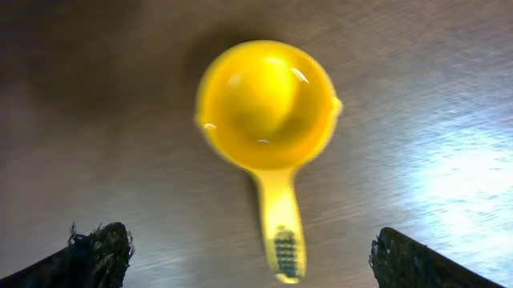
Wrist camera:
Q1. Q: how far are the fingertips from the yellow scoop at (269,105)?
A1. approx 8.2 cm

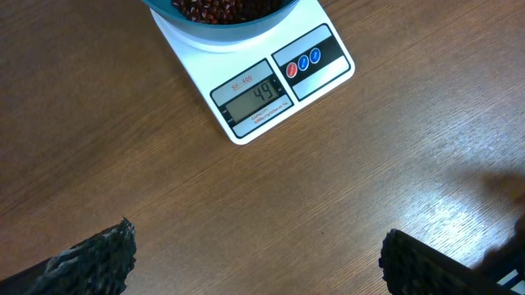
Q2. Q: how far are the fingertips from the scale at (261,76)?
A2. approx 20.4 cm

